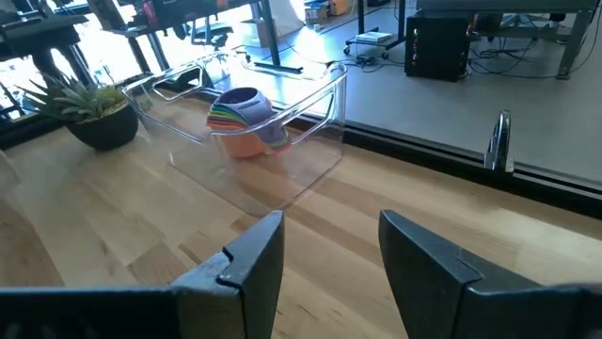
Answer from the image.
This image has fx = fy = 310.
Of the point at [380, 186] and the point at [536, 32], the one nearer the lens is the point at [380, 186].
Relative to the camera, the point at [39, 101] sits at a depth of 45 centimeters.
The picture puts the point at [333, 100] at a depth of 33 centimeters.
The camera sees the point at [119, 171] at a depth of 43 centimeters.
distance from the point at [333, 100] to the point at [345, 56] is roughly 354 centimeters
